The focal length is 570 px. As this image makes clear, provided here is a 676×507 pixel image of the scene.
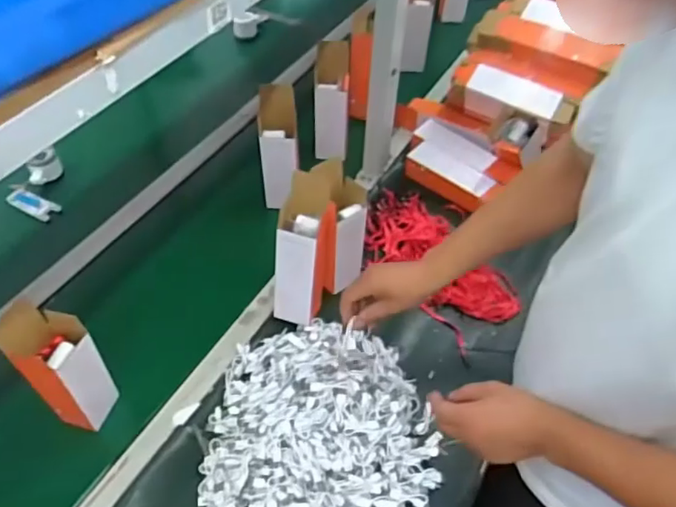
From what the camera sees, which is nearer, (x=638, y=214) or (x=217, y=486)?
(x=638, y=214)

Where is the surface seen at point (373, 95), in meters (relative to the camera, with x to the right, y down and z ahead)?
(0.067, -0.296, 1.075)

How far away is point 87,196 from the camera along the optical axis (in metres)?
1.27

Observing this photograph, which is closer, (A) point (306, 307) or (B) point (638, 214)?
(B) point (638, 214)

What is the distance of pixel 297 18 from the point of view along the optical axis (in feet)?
5.20

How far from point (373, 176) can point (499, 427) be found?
0.68 metres

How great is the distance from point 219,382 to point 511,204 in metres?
0.51

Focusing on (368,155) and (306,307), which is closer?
(306,307)

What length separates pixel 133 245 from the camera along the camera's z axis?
1121mm

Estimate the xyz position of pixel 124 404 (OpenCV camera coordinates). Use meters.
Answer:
(-0.402, 0.283, 1.078)

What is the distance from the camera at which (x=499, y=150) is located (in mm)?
1113

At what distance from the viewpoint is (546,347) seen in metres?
0.69

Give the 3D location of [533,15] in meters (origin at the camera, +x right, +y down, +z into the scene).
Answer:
(0.385, -0.468, 1.132)

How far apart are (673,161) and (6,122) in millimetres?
540

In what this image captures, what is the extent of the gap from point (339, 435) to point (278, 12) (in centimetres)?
120.6

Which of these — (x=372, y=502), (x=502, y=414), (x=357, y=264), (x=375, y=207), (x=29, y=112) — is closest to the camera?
(x=29, y=112)

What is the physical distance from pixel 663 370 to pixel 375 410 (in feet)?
1.36

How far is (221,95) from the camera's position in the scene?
5.175 ft

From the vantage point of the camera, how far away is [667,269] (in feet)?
1.57

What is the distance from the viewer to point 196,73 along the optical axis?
1505 mm

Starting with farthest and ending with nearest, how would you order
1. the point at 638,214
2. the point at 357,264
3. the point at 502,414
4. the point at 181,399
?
the point at 357,264 → the point at 181,399 → the point at 502,414 → the point at 638,214

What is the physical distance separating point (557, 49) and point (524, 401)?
0.75 metres

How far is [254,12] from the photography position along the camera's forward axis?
153.5 cm
